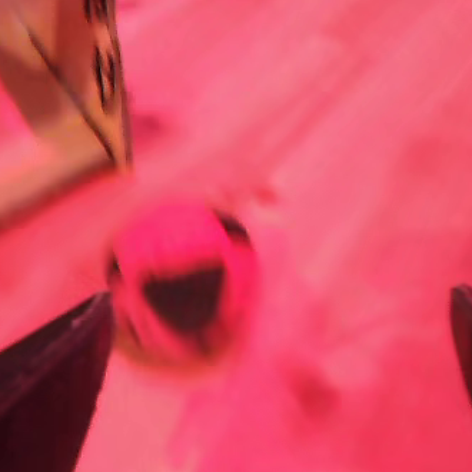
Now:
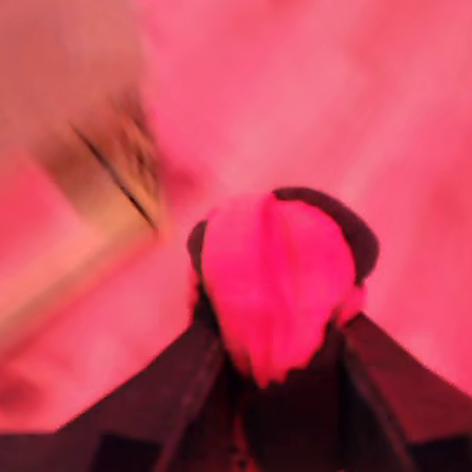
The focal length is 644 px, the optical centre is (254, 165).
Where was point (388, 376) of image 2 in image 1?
on the gripper
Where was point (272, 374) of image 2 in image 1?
moved
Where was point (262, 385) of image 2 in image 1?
moved
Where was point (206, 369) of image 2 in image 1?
on the gripper
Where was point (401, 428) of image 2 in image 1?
on the gripper
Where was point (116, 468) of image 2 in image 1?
on the gripper
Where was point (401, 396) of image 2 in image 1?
on the gripper
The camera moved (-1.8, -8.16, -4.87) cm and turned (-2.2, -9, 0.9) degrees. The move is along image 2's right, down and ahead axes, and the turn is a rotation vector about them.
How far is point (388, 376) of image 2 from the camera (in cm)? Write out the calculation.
Same point in image 1: it moves with the camera, so can't triangulate
Depth by eye ≈ 9.0 cm
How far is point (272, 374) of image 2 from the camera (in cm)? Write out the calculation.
Same point in image 1: it moved, so can't triangulate
Depth by eye ≈ 10.0 cm
